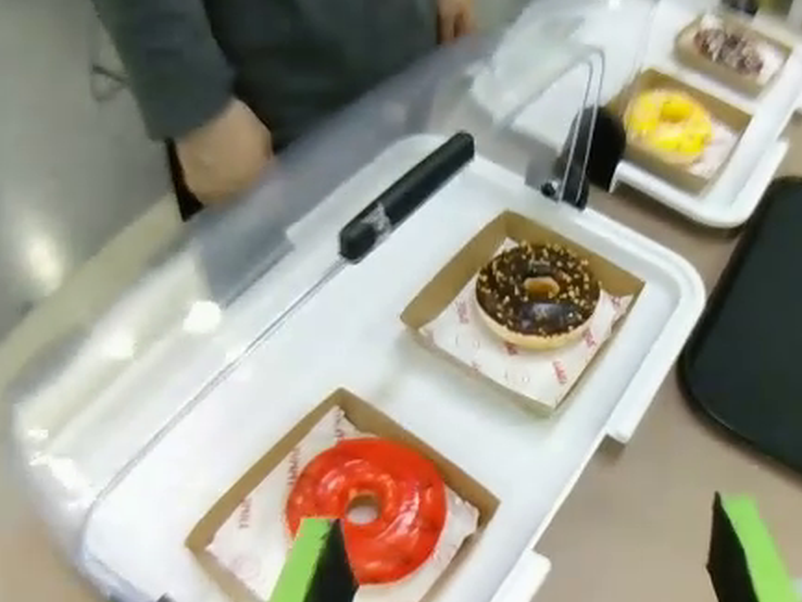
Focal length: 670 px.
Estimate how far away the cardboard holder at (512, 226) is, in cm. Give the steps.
Real size ≈ 13.5 cm
Edge pixels: (448, 262), (603, 356)
Apparent size = √((603 − 448)² + (356 − 262)²) = 181 px
Depth = focal length × real size / apparent size = 670 × 13.5 / 181 = 50.0 cm
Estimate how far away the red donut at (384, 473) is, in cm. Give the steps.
Real size ≈ 8.8 cm
Edge pixels: (313, 461), (432, 550)
Apparent size = √((432 − 313)² + (550 − 461)²) = 149 px
Depth = focal length × real size / apparent size = 670 × 8.8 / 149 = 39.6 cm
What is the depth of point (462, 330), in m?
0.49
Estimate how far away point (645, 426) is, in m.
0.47
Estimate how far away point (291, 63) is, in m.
0.64
